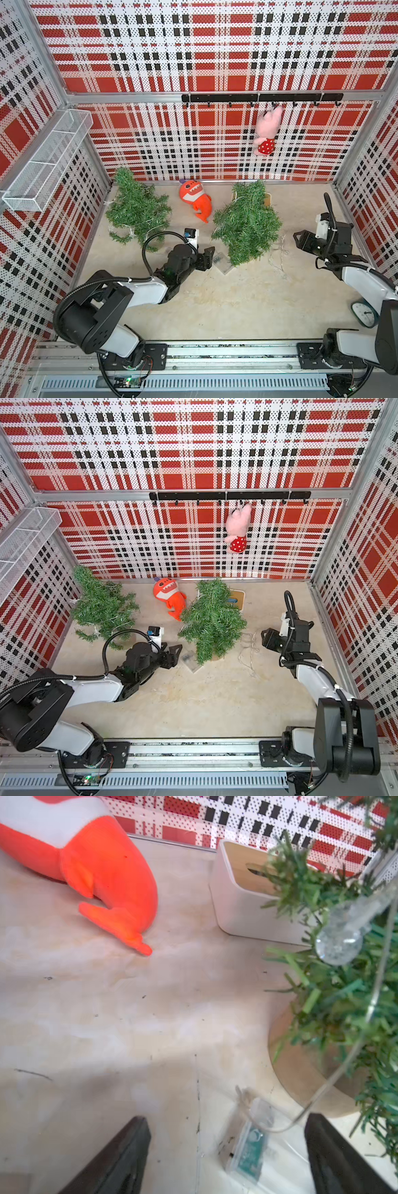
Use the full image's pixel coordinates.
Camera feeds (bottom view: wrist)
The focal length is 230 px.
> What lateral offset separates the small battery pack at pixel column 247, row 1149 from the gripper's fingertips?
0.6 inches to the right
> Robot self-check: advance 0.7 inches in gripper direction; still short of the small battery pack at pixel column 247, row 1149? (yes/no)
yes
